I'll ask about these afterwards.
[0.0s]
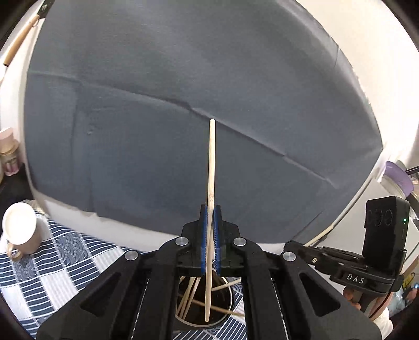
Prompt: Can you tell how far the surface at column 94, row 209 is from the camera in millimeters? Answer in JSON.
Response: {"result_mm": 309}

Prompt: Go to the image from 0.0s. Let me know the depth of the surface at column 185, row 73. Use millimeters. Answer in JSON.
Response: {"result_mm": 201}

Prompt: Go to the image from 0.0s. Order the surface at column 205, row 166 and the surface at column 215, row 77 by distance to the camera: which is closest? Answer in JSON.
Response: {"result": "surface at column 215, row 77"}

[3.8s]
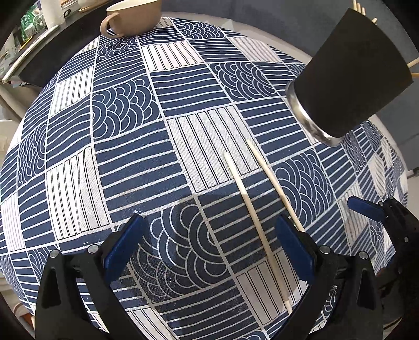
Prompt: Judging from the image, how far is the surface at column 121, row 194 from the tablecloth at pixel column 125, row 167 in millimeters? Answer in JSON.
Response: {"result_mm": 23}

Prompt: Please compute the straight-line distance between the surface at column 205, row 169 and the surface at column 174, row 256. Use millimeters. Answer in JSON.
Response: {"result_mm": 75}

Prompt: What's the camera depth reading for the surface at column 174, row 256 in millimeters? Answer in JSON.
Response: {"result_mm": 109}

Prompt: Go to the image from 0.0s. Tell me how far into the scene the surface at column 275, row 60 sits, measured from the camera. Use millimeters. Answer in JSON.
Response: {"result_mm": 205}

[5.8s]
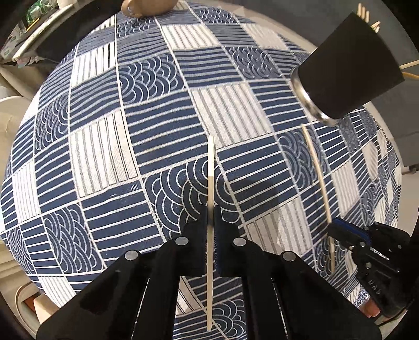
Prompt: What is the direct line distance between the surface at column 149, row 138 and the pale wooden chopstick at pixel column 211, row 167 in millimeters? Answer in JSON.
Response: {"result_mm": 65}

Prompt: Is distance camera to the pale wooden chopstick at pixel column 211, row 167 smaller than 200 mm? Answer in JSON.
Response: {"result": true}

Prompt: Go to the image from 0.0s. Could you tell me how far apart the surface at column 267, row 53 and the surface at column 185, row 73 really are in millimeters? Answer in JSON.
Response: {"result_mm": 136}

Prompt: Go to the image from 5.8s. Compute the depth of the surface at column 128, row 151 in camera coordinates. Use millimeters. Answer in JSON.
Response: {"result_mm": 139}

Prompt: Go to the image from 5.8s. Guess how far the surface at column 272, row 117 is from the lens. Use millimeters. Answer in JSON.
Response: {"result_mm": 174}

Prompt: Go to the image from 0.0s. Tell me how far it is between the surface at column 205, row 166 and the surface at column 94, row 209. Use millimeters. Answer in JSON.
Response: {"result_mm": 290}

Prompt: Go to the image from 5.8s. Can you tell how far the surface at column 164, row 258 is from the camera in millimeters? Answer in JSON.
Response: {"result_mm": 64}

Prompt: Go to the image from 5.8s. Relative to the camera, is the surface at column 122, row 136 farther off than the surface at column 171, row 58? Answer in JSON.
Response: {"result": false}

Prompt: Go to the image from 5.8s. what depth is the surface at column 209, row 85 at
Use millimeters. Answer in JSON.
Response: {"result_mm": 166}

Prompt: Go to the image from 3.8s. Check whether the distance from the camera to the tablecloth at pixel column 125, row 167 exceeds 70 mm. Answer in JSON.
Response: {"result": true}

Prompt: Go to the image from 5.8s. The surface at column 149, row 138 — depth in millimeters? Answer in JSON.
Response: {"result_mm": 144}

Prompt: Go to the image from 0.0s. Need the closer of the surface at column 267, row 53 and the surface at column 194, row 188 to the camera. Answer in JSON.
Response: {"result": "surface at column 267, row 53"}

